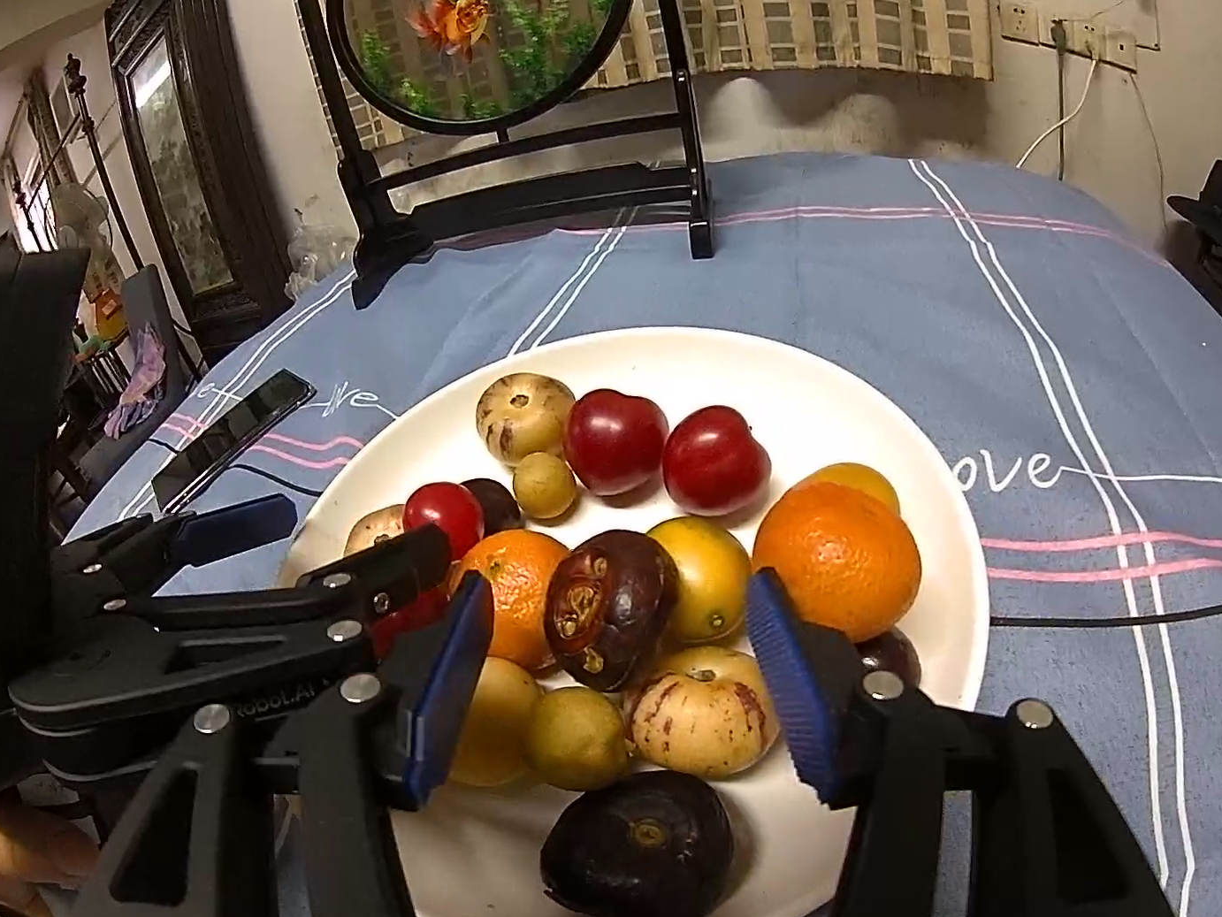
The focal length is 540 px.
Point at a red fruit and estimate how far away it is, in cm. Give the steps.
Position in the image: (717, 466)
Endpoints: (683, 421), (741, 508)
Size in pixels = sqrt((741 - 683)^2 + (508 - 421)^2) = 105 px
Physical size ≈ 3.6 cm
Distance from the camera = focal length * physical size / size in pixels = 540 * 3.6 / 105 = 18.5 cm
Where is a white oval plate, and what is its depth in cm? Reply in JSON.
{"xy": [471, 849], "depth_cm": 12.1}
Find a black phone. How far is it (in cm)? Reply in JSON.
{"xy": [285, 390], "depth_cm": 36.5}
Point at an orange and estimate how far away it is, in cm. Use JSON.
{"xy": [844, 558], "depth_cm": 11.9}
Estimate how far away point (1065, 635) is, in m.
0.129
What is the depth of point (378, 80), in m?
0.400
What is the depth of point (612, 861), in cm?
9.2
